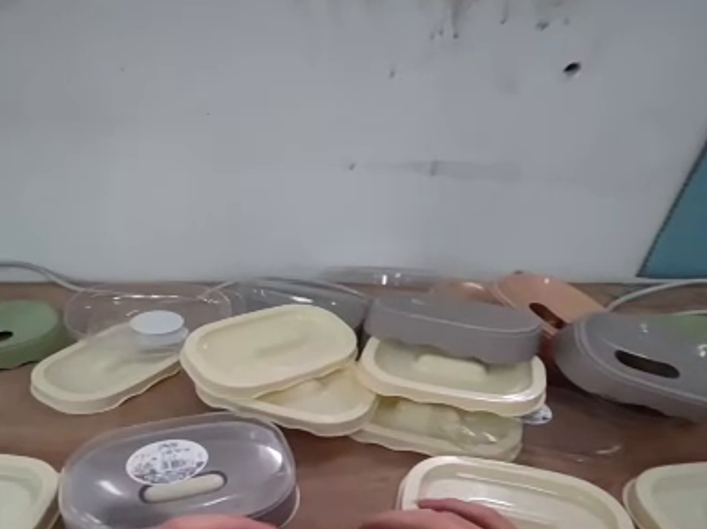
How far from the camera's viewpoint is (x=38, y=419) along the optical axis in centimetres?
41.3

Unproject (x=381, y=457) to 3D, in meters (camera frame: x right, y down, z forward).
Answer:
(0.018, 0.176, 0.393)

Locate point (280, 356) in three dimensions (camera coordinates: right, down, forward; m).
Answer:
(-0.056, 0.093, 0.431)

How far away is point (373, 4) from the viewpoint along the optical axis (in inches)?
19.31

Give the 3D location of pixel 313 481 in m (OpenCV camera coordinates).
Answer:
(-0.026, 0.188, 0.369)

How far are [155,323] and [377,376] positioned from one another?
0.207m

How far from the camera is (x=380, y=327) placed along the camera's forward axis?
45.7 cm

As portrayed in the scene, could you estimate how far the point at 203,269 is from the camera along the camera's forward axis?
63.8 cm

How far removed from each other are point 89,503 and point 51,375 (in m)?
0.177

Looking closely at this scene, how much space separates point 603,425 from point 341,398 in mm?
200

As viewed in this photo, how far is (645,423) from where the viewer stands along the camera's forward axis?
0.449 meters

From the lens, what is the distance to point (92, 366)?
45.2 cm

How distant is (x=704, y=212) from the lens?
2.158 ft

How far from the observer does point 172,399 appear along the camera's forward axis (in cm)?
43.7

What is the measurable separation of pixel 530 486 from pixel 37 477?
309mm

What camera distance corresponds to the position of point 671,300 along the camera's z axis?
0.683 m

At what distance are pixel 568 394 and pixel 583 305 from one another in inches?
5.48
